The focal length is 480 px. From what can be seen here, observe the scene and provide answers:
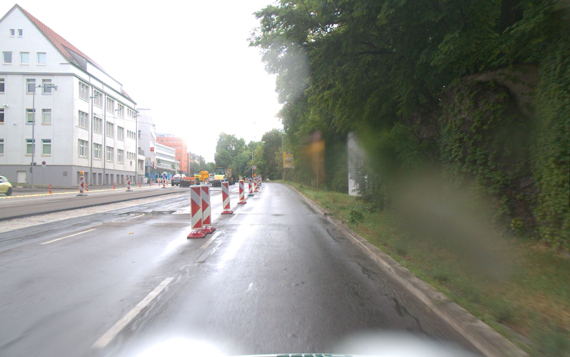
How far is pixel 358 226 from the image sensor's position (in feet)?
42.3

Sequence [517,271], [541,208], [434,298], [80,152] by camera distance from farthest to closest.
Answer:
[80,152] > [541,208] > [517,271] > [434,298]

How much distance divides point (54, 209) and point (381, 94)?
14075 mm

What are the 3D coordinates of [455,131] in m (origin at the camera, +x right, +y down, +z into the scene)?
(4.55, -1.16, 13.16)

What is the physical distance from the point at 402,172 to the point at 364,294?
9.76m

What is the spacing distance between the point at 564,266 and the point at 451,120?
6632 mm

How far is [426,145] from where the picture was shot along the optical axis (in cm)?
1556

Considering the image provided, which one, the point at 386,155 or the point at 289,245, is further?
the point at 386,155

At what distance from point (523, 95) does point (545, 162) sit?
2.56 m

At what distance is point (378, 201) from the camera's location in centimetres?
2213

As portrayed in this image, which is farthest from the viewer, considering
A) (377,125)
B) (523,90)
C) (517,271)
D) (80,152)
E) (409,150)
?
(80,152)

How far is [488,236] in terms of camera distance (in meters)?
10.9

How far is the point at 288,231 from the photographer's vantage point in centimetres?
1335

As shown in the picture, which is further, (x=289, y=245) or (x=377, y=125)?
(x=377, y=125)

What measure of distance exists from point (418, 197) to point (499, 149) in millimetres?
4625

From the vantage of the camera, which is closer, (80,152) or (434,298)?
(434,298)

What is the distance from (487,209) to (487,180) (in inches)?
28.4

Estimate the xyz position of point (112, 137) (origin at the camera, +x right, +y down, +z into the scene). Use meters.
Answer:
(-29.02, -5.99, 78.77)

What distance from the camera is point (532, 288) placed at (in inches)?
238

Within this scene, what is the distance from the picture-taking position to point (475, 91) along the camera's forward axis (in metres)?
12.2

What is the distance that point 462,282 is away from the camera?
626cm

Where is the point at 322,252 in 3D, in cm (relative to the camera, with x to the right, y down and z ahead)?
(68, 152, 1000)

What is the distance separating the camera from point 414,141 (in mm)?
14834
